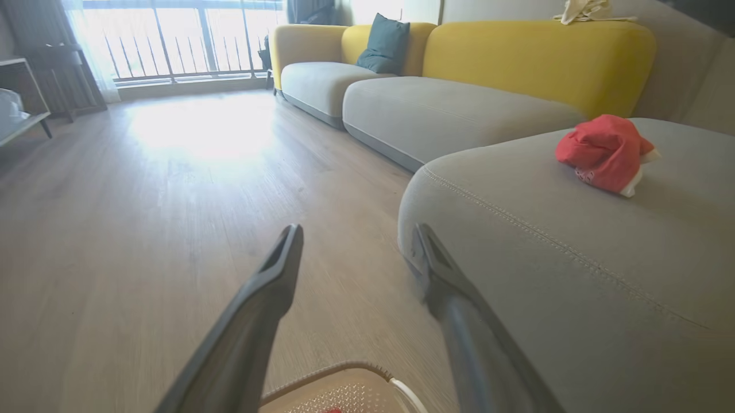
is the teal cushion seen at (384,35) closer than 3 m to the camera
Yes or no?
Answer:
Yes
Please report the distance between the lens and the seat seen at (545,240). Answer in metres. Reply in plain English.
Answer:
Around 0.39 m.
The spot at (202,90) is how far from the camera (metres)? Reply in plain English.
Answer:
2.87 m from the camera.
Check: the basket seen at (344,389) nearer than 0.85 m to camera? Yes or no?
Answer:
Yes
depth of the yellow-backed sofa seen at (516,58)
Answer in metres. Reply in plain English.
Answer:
Maybe 1.19 m.
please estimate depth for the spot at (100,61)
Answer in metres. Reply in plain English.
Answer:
The depth is 2.30 m.
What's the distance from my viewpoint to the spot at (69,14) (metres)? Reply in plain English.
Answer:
The spot at (69,14) sits about 1.99 m away.
